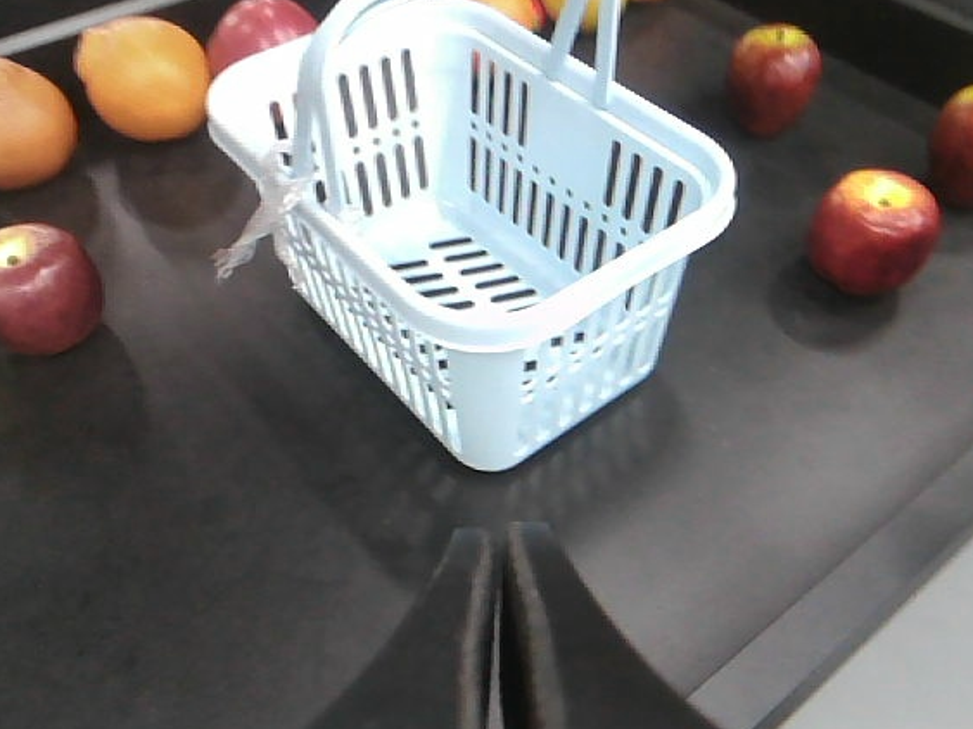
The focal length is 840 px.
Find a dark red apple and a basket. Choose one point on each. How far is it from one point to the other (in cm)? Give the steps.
Dark red apple: pixel (260, 23), depth ≈ 66.0 cm
Basket: pixel (481, 208), depth ≈ 62.1 cm
Offset across the image ≈ 23.0 cm
Depth offset = 66.0 − 62.1 = 3.9 cm
Straight-line distance = √(offset across the image² + depth offset²) = √(23.0² + 3.9²) = 23.3 cm
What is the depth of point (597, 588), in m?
0.445
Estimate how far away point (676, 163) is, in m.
0.457
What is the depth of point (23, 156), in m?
0.631
